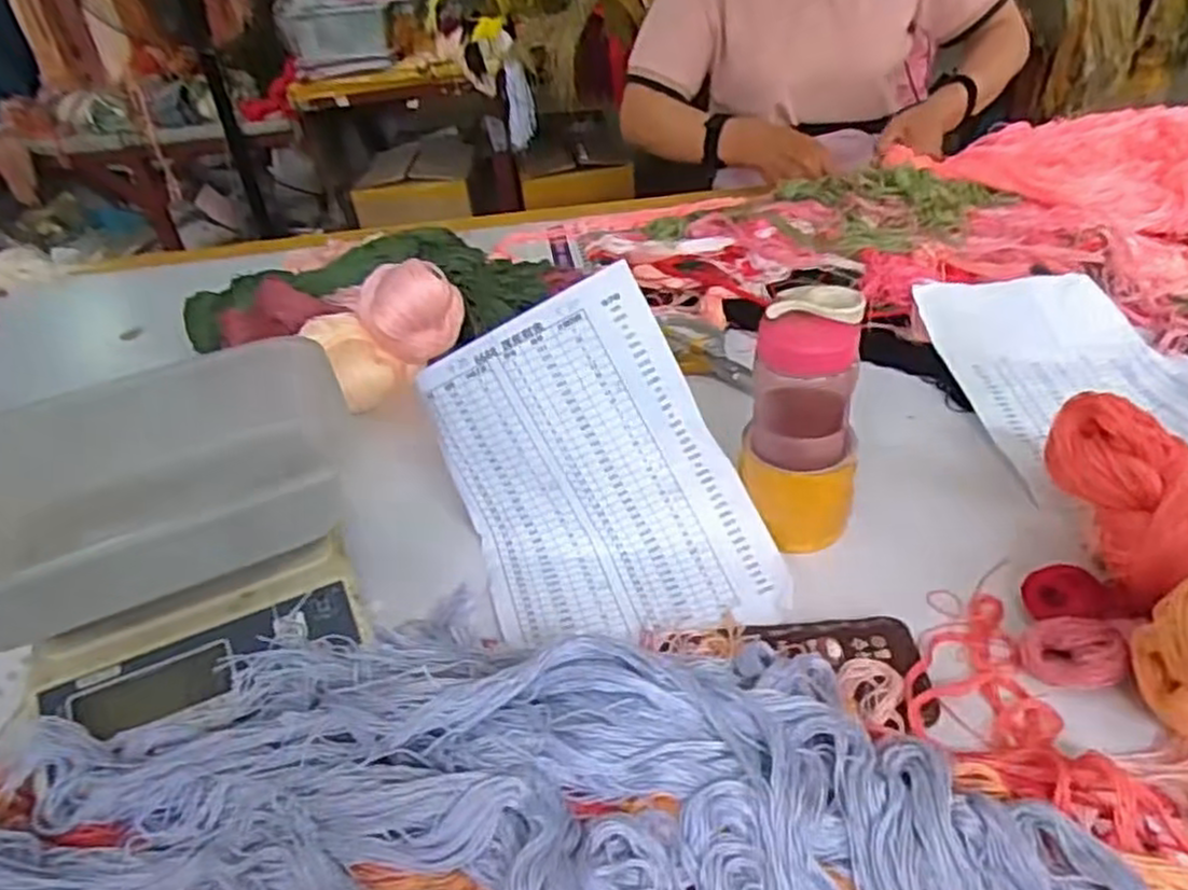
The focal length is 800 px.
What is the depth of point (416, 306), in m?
0.704
